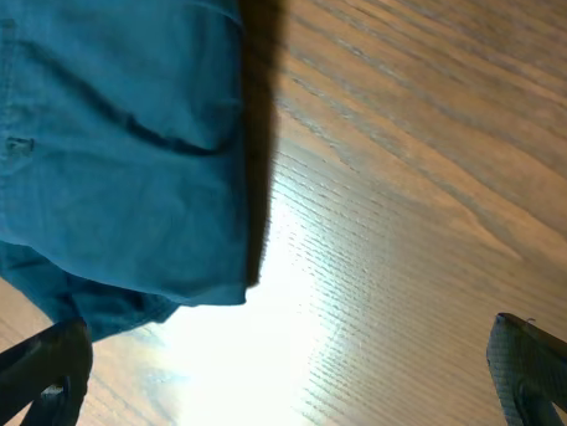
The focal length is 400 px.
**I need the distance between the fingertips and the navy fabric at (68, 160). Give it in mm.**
189 millimeters

